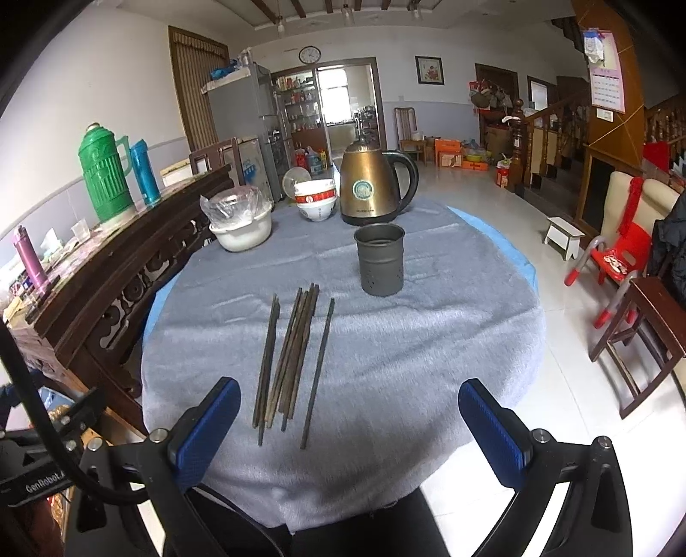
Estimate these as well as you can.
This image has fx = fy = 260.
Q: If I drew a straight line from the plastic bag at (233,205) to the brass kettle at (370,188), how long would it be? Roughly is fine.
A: 0.3 m
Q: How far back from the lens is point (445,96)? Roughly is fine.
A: It's 3.3 m away.
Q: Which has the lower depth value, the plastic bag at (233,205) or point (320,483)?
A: Point (320,483) is closer to the camera.
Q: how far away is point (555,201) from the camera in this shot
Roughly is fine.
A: Roughly 1.9 m.
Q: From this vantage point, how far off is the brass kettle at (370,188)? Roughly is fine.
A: Close to 0.6 m.
